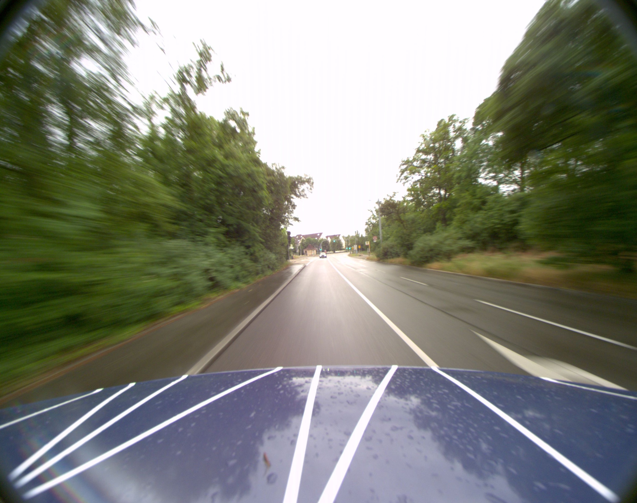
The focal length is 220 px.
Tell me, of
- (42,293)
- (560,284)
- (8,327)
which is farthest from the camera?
(560,284)

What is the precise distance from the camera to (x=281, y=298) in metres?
8.47

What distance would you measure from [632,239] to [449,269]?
7816 millimetres

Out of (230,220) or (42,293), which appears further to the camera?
(230,220)

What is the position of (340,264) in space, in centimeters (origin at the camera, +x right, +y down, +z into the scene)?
(263, 129, 2755)

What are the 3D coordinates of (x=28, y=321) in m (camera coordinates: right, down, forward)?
(-4.40, 1.03, 3.39)

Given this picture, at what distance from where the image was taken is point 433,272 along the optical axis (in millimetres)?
14720

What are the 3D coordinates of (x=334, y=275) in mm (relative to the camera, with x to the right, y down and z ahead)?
(1039, 1497, 15821)

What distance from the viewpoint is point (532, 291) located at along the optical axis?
311 inches

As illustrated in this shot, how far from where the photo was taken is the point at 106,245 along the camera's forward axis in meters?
5.07

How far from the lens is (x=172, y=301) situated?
234 inches

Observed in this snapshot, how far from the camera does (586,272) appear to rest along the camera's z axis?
8006 millimetres

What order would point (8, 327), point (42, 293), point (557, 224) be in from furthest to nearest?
point (557, 224) → point (42, 293) → point (8, 327)

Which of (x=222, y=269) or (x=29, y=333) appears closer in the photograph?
(x=29, y=333)

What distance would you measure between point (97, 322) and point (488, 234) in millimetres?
23969

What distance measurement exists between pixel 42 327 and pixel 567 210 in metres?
12.0

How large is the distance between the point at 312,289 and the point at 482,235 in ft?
62.7

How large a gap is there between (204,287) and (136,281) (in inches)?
91.2

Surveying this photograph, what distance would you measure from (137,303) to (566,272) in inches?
463

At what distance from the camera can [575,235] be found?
6.50 metres

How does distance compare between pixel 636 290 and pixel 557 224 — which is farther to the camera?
pixel 557 224

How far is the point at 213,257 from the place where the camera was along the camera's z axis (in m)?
8.47

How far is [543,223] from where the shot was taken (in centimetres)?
716
